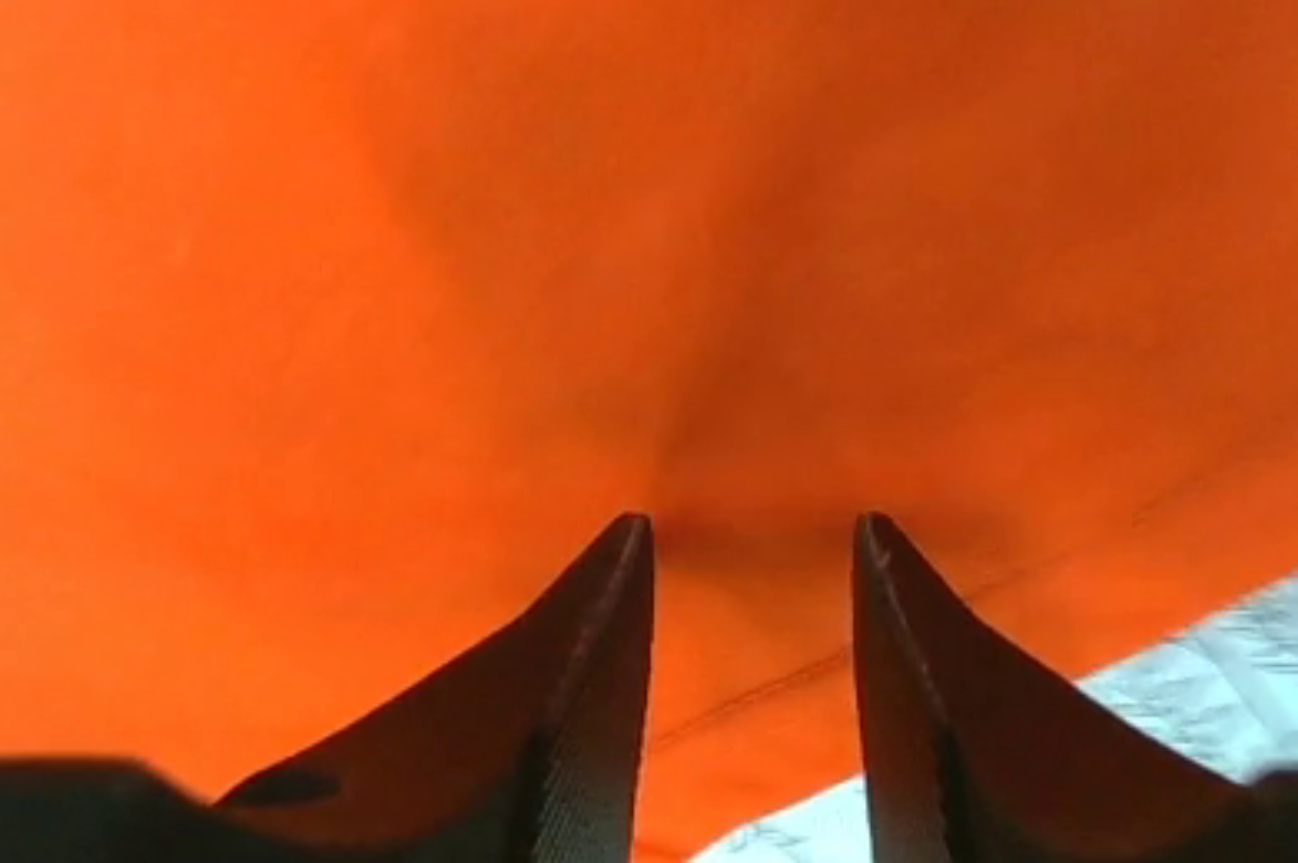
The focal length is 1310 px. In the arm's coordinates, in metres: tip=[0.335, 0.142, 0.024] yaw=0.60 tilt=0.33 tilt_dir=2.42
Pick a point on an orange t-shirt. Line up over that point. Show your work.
Orange t-shirt: pixel (380, 74)
Where the gripper would land: (758, 480)
Gap right in the picture ≈ -0.039 m
Gap up in the picture ≈ 0.051 m
Picture right, in the arm's axes = (cos(yaw), sin(yaw)) = (cos(0.60), sin(0.60)) = (0.825, 0.565)
Picture up, in the arm's axes = (-sin(yaw), cos(yaw)) = (-0.565, 0.825)
Move = gap right * picture right + gap up * picture up = -0.039 * (0.825, 0.565) + 0.051 * (-0.565, 0.825) = (-0.061, 0.020) m
Goal = tip + move = (0.335, 0.142) + (-0.061, 0.020) = (0.274, 0.162) m
Distance to move = sqrt((-0.061)^2 + 0.020^2) = 0.064 m
Lined up before the move (within 0.02 m)? 0.064 >= 0.02, so no
